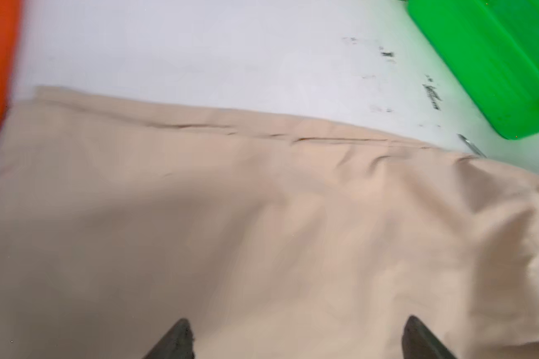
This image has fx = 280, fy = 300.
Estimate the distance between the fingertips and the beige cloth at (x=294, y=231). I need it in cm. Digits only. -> 15.5
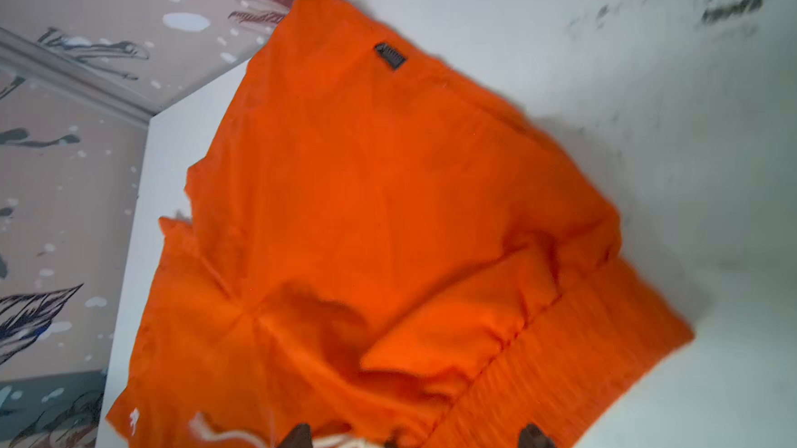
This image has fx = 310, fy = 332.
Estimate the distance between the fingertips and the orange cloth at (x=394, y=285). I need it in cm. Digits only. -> 14.9
